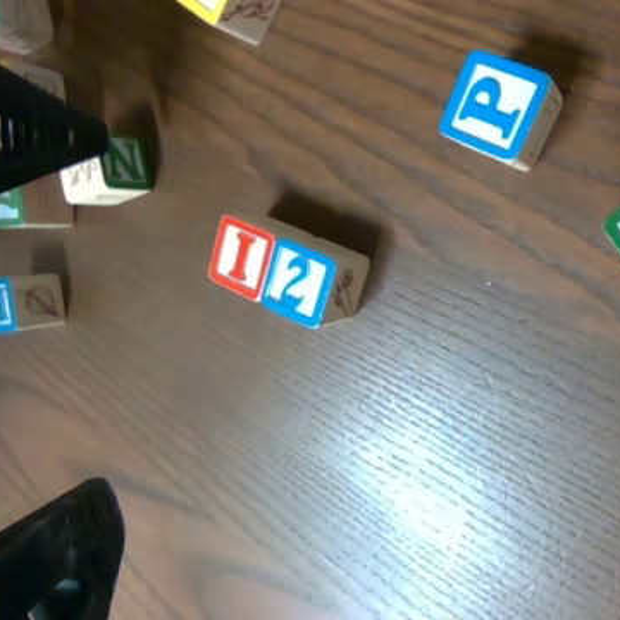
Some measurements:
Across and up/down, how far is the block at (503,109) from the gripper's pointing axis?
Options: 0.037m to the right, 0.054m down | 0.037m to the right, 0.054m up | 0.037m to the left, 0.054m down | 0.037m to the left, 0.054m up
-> 0.037m to the right, 0.054m up
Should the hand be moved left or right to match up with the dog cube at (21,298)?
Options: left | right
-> left
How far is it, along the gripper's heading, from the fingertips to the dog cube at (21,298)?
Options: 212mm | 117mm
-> 212mm
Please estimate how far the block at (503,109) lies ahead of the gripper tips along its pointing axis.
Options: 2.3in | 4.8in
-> 4.8in
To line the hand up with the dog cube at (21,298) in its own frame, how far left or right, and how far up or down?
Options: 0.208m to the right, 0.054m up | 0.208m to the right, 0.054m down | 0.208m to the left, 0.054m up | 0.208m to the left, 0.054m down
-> 0.208m to the left, 0.054m down
